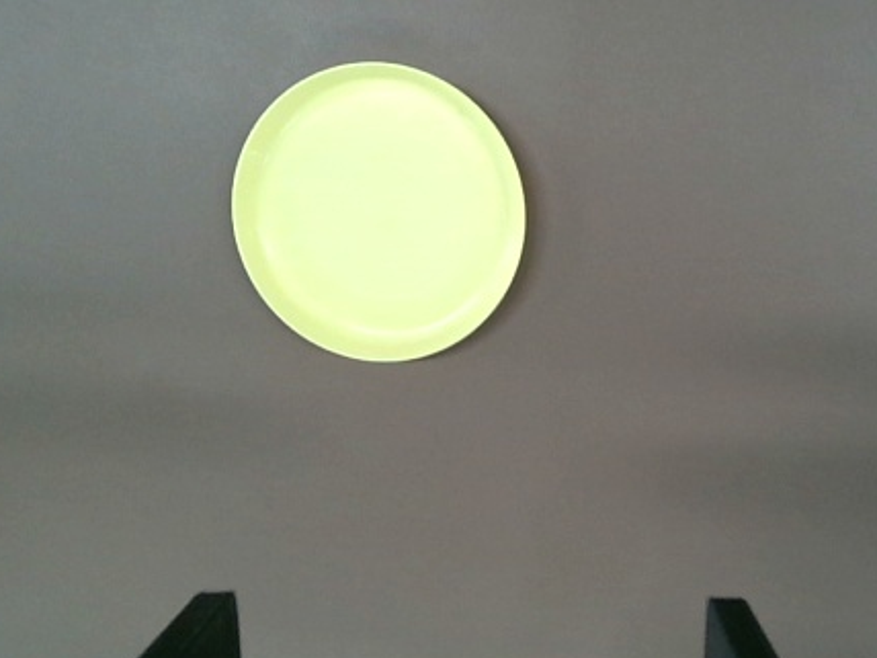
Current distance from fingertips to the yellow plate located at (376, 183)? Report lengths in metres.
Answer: 0.382 m
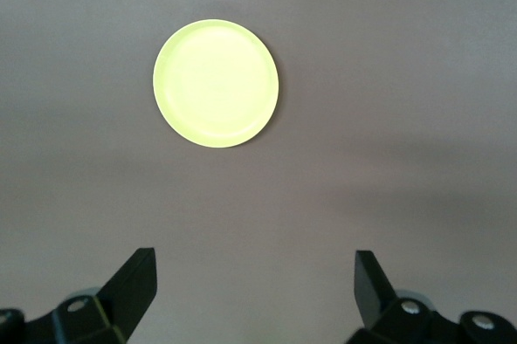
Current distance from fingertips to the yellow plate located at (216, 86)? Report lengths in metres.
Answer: 0.377 m
